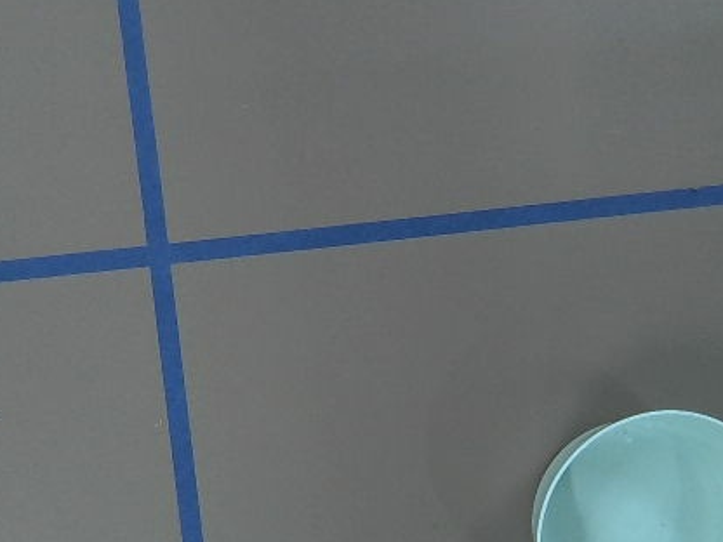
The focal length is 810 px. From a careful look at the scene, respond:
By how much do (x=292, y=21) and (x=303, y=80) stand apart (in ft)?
0.095

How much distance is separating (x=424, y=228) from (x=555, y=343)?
0.087 metres

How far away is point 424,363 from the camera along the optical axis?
1.305 ft

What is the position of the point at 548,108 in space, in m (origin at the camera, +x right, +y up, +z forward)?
(0.093, 0.080, 0.409)

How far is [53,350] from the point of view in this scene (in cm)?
38.4

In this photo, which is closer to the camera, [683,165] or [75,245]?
[75,245]

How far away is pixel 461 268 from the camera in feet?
1.318

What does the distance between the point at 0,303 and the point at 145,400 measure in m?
0.083

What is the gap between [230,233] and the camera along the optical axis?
393 mm

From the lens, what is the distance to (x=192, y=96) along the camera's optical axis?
0.395 m

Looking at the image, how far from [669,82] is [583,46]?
48 mm

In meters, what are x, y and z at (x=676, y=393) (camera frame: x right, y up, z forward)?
(0.160, -0.062, 0.408)

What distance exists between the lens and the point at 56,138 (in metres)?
0.389

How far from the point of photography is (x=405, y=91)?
404 mm

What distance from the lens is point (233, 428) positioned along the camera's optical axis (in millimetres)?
388

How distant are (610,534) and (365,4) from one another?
0.290m

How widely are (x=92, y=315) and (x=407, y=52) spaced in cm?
19.9

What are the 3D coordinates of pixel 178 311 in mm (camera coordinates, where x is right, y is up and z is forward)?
(-89, -20, 389)

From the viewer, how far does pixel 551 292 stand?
40.5 centimetres

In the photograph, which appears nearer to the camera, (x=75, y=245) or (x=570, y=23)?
(x=75, y=245)
